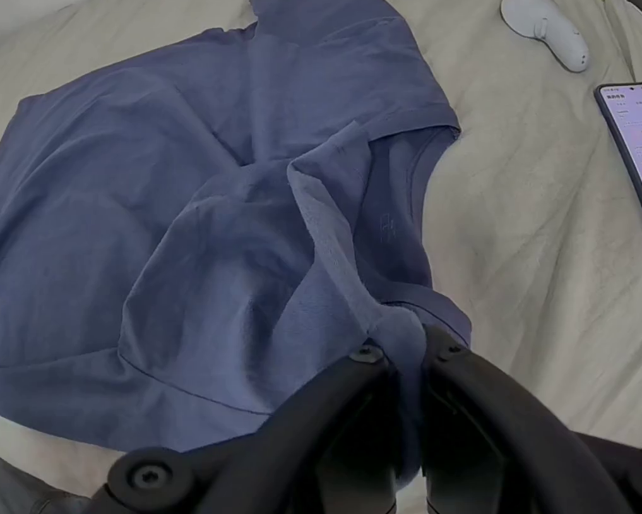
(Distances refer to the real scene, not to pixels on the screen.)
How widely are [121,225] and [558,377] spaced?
330 mm

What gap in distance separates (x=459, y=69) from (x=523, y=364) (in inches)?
10.05

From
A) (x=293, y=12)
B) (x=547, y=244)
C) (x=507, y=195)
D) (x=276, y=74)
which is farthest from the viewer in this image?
(x=293, y=12)

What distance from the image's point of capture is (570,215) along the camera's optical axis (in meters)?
0.198

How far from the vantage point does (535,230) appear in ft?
0.664

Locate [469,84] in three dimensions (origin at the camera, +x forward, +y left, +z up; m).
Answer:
(0.266, -0.126, 0.148)

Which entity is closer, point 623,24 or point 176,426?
point 176,426

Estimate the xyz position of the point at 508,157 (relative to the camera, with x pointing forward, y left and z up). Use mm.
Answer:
(229, -136, 70)

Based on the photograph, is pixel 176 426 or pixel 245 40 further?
pixel 245 40

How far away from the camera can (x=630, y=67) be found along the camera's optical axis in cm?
22.2

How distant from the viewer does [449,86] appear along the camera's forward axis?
0.889ft

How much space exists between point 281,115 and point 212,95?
0.326 ft

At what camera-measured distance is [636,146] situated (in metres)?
0.195

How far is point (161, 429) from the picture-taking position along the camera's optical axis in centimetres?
20.6

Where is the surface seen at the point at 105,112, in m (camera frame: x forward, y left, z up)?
(0.369, 0.270, 0.151)

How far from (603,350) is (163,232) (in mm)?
311

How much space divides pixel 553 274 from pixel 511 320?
41mm

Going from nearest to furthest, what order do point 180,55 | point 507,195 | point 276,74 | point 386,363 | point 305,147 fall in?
point 386,363
point 507,195
point 305,147
point 276,74
point 180,55

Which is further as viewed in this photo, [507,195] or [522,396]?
[507,195]

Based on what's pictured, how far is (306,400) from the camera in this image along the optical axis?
0.258 feet

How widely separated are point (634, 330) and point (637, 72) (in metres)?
0.262

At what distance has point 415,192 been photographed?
0.232 m

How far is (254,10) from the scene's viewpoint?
14.74 inches
